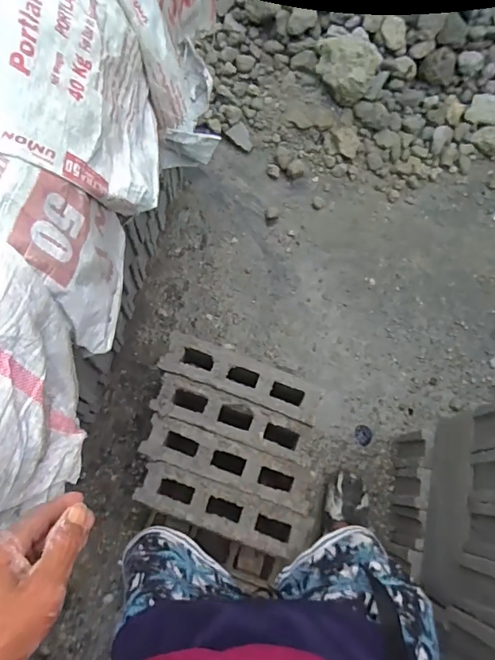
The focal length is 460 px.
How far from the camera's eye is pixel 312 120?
167.8 cm

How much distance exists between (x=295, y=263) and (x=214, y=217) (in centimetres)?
32.4

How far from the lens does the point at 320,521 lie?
1293 mm

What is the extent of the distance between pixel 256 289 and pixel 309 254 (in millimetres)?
228

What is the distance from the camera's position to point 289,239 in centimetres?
156.9

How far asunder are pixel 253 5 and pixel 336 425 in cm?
149.9

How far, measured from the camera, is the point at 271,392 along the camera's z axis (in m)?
1.121

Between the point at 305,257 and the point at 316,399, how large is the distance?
23.54 inches

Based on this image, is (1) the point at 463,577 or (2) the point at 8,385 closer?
(2) the point at 8,385

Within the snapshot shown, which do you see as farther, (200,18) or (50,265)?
(200,18)

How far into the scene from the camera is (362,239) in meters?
1.604

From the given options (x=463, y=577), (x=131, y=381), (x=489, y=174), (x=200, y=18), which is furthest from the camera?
(x=489, y=174)

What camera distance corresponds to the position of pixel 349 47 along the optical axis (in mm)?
1582

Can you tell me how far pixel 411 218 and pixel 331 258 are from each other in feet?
1.105

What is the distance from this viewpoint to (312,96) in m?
1.687

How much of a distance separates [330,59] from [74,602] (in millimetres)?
1873

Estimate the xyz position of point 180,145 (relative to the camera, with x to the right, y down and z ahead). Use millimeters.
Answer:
(-135, -370, 919)

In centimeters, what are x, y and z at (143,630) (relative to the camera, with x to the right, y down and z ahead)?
(-11.4, 32.9, 50.1)

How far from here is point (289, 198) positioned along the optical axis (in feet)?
5.280

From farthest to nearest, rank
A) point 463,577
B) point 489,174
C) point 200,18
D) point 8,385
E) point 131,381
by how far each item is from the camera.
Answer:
point 489,174, point 131,381, point 200,18, point 463,577, point 8,385

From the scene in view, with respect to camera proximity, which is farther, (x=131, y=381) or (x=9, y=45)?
(x=131, y=381)

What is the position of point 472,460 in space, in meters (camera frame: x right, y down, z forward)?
(0.479, 0.278, 0.975)

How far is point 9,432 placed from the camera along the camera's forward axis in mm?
480
